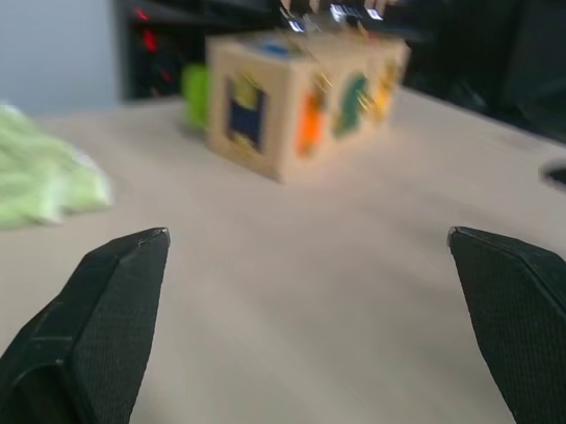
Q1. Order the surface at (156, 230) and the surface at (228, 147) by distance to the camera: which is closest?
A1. the surface at (156, 230)

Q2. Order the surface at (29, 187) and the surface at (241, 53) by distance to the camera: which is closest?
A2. the surface at (29, 187)

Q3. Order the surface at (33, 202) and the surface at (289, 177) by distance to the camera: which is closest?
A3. the surface at (33, 202)

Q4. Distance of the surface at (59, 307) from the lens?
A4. 6.3 cm

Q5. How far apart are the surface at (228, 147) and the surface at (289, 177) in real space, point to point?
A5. 8.4 cm

